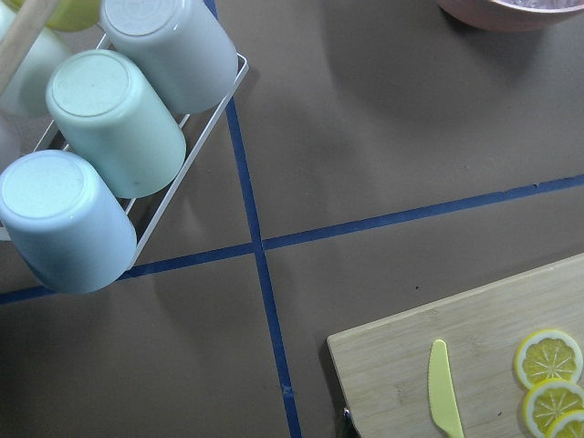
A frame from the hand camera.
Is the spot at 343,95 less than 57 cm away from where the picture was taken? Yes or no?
yes
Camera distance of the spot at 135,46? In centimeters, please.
25.7 cm
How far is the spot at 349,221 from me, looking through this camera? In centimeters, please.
39.7 cm
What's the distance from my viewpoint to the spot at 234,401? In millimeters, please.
387 mm
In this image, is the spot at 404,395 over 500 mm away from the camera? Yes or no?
no
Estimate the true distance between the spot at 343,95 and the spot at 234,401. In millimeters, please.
303 mm
